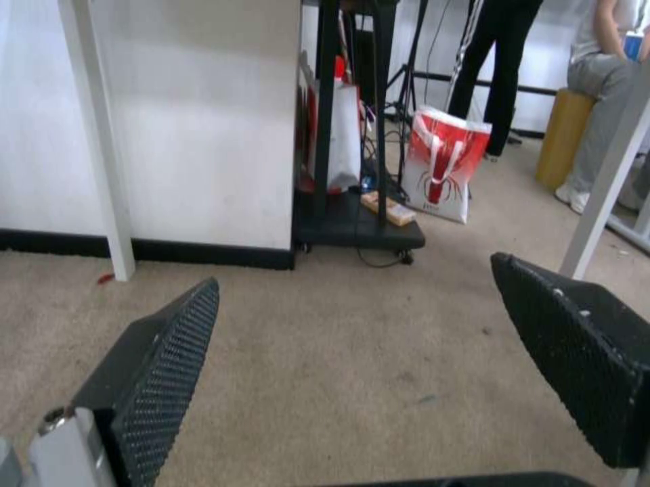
Looking through the camera, the spot at pixel (x=585, y=144) is about 1589 millimeters away.
From where the picture was taken, the spot at pixel (x=288, y=226) is about 913 millimeters away.
The distance from the camera to the spot at pixel (x=355, y=380) is 681 millimeters.
As for the spot at pixel (x=362, y=448) and the spot at pixel (x=611, y=237), the farther away is the spot at pixel (x=611, y=237).
